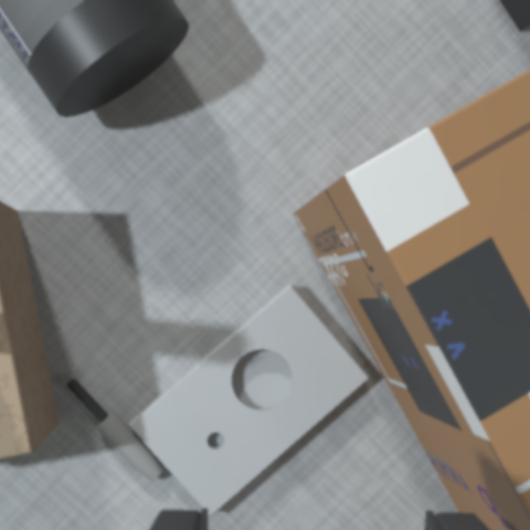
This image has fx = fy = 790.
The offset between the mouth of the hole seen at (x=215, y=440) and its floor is 0.5 cm.
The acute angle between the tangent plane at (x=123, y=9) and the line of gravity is 73 degrees.
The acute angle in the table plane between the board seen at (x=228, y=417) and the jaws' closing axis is 41 degrees.
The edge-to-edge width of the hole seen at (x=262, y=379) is 2.2 cm.
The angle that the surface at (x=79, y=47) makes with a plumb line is 68 degrees.
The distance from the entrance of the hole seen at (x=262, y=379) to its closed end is 0.6 cm.
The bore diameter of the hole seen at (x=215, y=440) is 0.6 cm.
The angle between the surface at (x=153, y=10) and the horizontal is 37 degrees.
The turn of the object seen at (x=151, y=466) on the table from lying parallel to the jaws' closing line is 48 degrees.
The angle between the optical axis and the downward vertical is 7 degrees.
